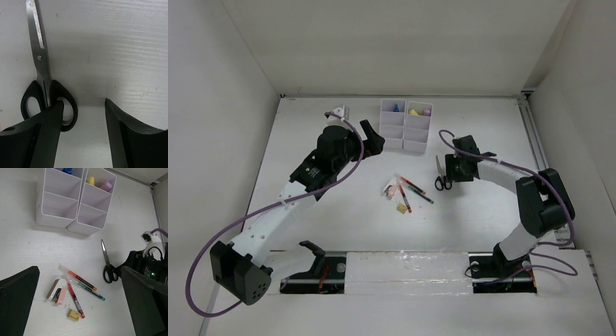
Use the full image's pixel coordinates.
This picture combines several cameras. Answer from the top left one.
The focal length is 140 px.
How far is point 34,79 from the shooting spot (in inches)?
5.95

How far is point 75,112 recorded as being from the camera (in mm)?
156

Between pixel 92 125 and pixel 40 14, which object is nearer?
pixel 40 14

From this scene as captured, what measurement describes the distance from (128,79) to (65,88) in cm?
6.7

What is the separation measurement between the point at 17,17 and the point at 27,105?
9.5 centimetres

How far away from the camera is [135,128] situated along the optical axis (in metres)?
0.071

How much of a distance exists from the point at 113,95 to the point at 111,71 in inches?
1.06

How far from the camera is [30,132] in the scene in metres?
0.070

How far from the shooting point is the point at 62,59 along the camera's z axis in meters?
0.139

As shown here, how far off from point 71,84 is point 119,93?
0.052 metres

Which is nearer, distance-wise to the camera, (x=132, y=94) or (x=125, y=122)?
(x=125, y=122)

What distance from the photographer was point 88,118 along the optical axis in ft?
0.538

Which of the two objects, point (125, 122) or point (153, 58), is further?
point (153, 58)

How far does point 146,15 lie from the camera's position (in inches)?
4.58

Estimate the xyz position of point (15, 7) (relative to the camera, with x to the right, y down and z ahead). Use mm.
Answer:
(-62, -68, 125)

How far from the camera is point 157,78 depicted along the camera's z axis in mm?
137

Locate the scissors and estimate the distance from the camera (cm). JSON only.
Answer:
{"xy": [50, 100], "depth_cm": 15.4}

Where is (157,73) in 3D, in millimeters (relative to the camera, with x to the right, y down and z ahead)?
(73, -11, 135)
